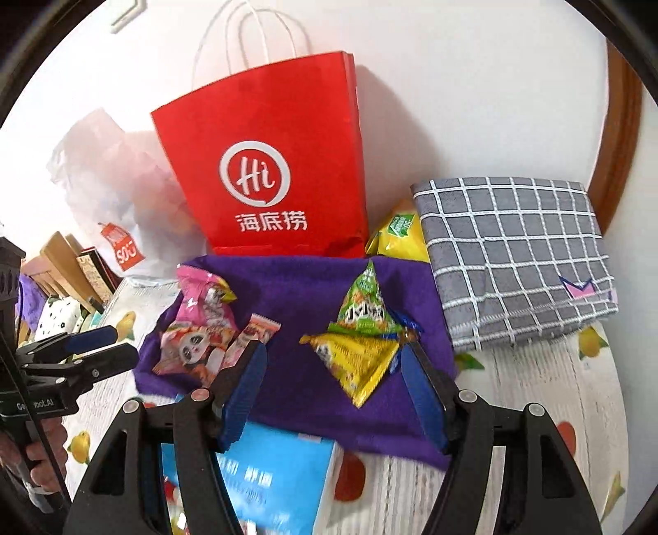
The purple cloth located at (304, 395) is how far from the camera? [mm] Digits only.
236

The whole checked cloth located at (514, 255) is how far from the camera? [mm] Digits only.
269

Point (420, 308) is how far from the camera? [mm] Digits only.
265

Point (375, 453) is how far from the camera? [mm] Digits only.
190

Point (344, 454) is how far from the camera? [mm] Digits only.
192

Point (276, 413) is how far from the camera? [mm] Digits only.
224

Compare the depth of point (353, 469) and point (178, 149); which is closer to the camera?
point (353, 469)

